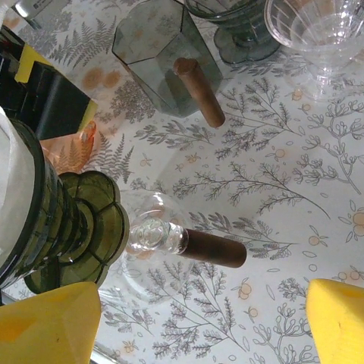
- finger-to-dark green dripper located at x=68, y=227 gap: 10.5 centimetres.
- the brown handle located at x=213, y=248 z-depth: 21.8 centimetres.
